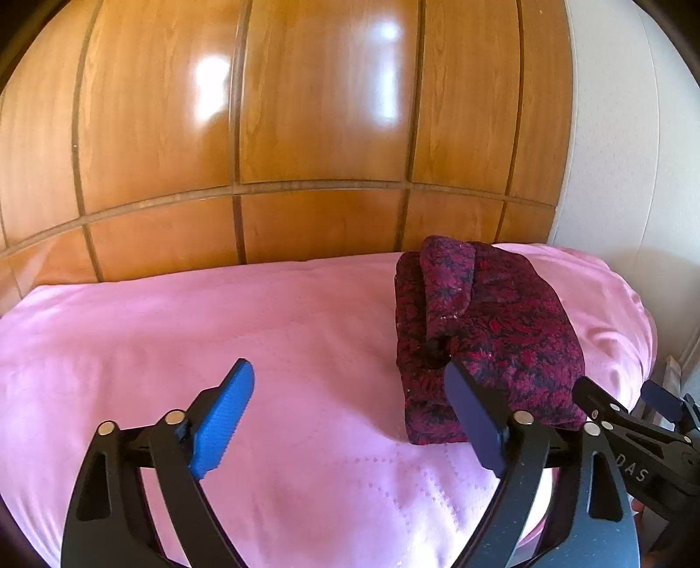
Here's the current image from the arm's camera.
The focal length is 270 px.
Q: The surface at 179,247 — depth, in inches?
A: Around 18 inches.
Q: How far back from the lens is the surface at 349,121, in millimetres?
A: Around 484 millimetres.
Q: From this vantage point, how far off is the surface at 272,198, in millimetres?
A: Around 505 millimetres.
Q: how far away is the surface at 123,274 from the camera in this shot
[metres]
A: Around 0.43 metres.
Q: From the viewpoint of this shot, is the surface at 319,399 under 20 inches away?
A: Yes.
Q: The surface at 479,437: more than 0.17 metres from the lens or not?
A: No.
